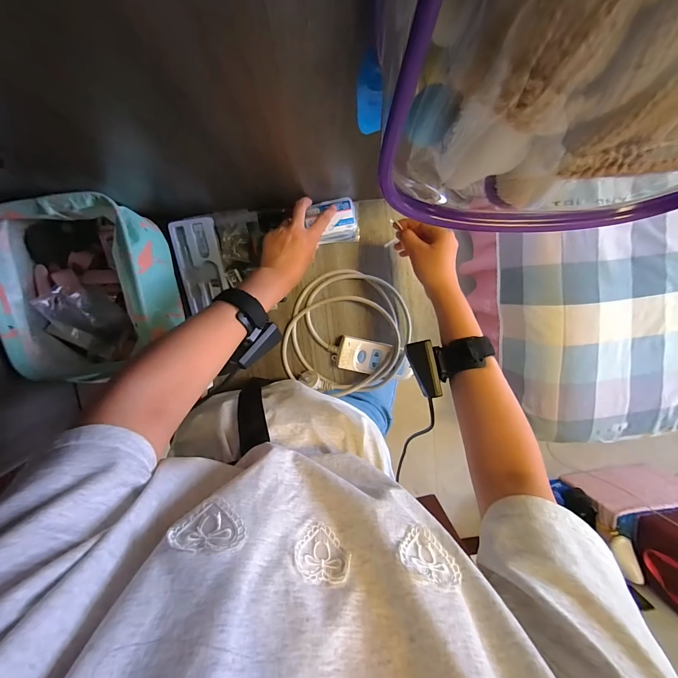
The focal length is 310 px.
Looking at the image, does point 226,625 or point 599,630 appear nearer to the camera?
point 226,625

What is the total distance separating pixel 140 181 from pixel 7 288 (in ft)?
0.66

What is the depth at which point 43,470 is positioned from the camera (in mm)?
185

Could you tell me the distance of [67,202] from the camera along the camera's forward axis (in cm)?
34.6

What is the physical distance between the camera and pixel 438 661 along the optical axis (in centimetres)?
16.0

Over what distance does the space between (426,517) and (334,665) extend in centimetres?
11.8

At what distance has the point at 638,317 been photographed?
2.646 feet

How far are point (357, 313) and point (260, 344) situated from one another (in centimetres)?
18.9

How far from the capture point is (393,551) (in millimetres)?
204

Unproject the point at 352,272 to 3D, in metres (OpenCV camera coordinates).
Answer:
(0.021, -0.107, 0.504)

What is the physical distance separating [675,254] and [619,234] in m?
0.17

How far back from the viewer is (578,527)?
260mm

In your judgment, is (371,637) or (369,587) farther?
(369,587)

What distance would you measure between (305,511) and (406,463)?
127.0 cm

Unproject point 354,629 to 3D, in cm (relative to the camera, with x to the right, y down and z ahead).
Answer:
(0.9, 16.3, 17.5)

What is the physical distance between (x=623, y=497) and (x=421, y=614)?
1530 mm

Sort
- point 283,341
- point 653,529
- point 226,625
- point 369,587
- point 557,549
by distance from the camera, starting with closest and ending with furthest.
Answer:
point 226,625
point 369,587
point 557,549
point 283,341
point 653,529

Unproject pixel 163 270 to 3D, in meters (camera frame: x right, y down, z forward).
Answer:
(-0.244, -0.095, 0.434)

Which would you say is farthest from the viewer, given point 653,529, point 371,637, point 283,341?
point 653,529

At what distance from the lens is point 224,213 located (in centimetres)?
47.7

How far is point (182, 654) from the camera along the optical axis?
5.41 inches

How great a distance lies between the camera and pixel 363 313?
0.52 meters
